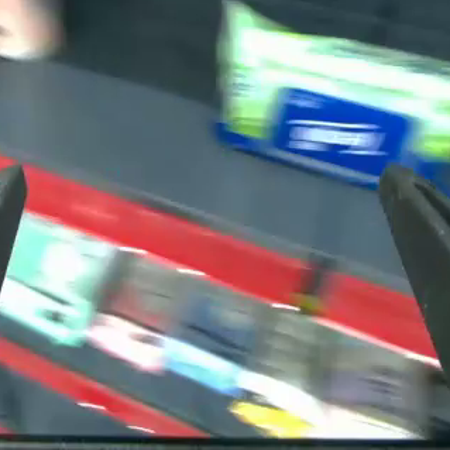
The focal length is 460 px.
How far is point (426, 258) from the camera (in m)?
0.104
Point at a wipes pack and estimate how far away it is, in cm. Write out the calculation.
Position in the image: (344, 106)
Edge pixels: (358, 182), (388, 50)
Size in pixels = sqrt((388 - 358)**2 + (182 - 50)**2) = 135 px
Actual size ~ 9.7 cm
Distance = focal length * actual size / size in pixels = 460 * 9.7 / 135 = 33.1 cm
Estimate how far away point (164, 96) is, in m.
0.434
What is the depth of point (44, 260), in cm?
71.1
